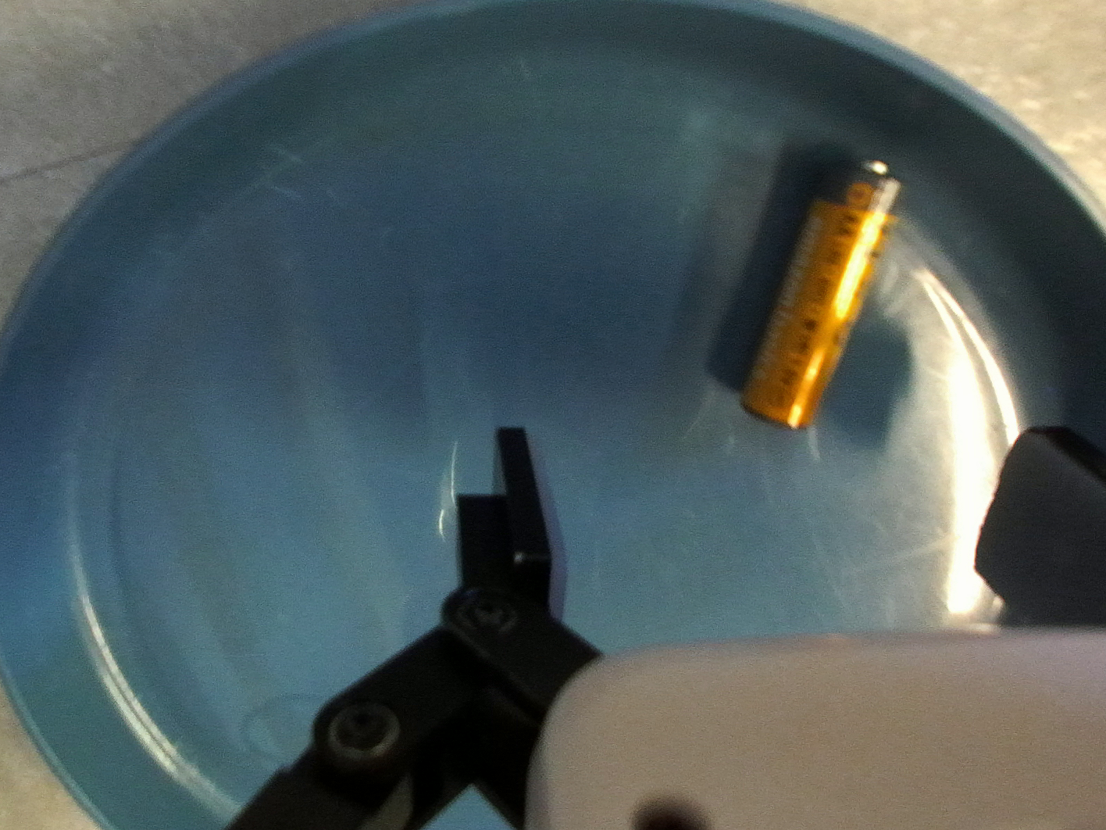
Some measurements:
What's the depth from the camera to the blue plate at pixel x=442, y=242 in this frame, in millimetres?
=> Approx. 165 mm.
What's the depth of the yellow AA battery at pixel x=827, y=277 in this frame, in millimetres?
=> Approx. 148 mm.
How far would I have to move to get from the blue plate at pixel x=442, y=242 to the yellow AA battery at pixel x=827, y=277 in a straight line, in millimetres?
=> Approx. 72 mm.
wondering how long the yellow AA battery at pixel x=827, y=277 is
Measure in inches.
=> Approx. 2.0 in.
